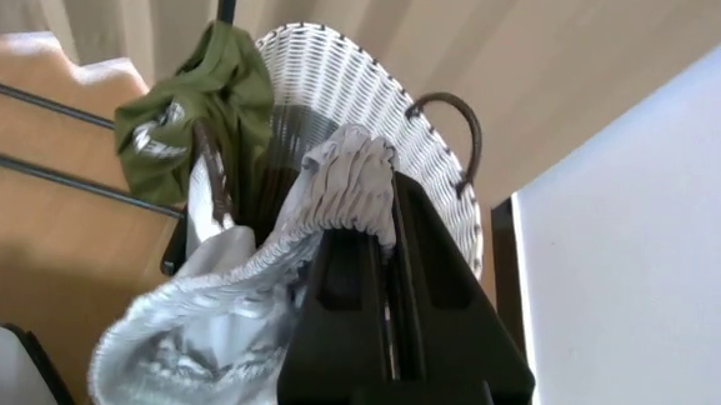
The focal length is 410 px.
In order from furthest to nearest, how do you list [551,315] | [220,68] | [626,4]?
[551,315] > [626,4] > [220,68]

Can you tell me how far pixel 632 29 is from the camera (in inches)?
29.00

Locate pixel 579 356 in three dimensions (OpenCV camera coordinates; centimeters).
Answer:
(44.8, 31.6, 84.1)

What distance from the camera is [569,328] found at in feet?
2.88

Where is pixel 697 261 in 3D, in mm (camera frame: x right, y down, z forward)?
(560, 99, 685)

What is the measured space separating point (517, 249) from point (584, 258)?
19.2 cm

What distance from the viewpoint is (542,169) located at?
1064 millimetres

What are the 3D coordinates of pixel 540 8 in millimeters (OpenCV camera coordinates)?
(312, -337, 707)

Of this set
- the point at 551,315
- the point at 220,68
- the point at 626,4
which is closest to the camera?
the point at 220,68

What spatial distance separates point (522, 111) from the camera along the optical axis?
2.992ft

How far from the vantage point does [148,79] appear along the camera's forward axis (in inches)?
36.16

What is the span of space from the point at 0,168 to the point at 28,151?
0.182 feet

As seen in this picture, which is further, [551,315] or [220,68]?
[551,315]

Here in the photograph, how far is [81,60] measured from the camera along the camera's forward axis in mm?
892

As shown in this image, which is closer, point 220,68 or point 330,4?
point 220,68

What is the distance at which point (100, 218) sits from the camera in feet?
2.55

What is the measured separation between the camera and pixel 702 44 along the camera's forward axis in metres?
0.74

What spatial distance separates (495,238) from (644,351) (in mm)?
477

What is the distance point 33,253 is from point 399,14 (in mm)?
790

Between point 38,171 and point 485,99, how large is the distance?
0.92 metres

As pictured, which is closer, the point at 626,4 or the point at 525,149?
the point at 626,4

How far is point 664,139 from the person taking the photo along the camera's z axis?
2.614ft

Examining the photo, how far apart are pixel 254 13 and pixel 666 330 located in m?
0.93
